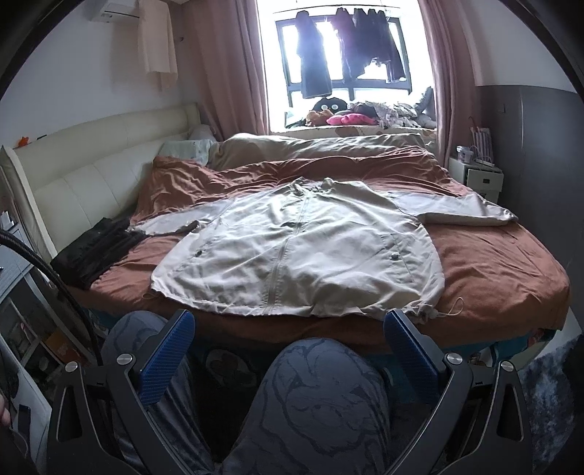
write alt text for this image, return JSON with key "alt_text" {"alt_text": "Wide-angle view of a light hooded jacket spread out on a bed with a brown cover, with a gripper's jaws in the foreground"}
Is point (153, 149) nearer the camera than the beige jacket near (303, 255), or is it the reverse? Tell me briefly. the beige jacket near (303, 255)
How far away from the viewer does point (218, 262) sit? Tell me briefly. Somewhere near 45.6 cm.
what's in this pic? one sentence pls A light-coloured jacket lies flat with its sleeves out on a brown-covered bed in a bedroom, with clothes hanging at the window behind it and gripper fingers at the bottom of the frame.
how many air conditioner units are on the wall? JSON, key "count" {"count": 1}
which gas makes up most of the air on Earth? nitrogen
